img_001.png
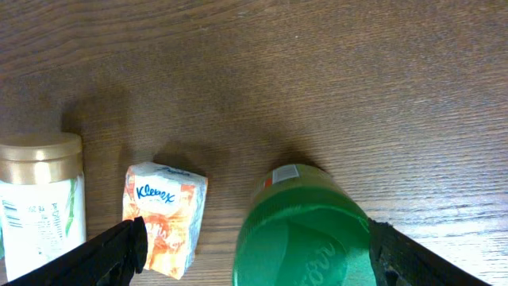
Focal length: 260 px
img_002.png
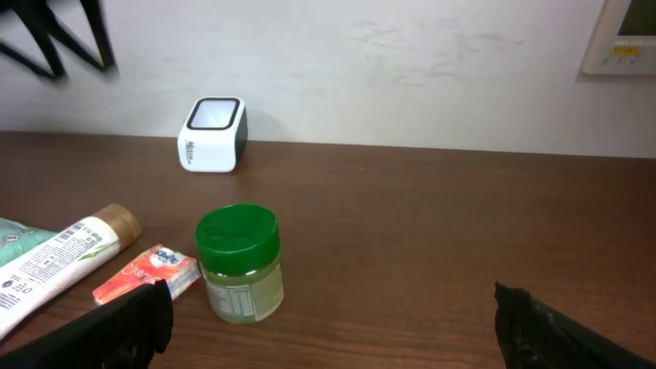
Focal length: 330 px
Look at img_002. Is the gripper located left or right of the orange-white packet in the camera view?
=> right
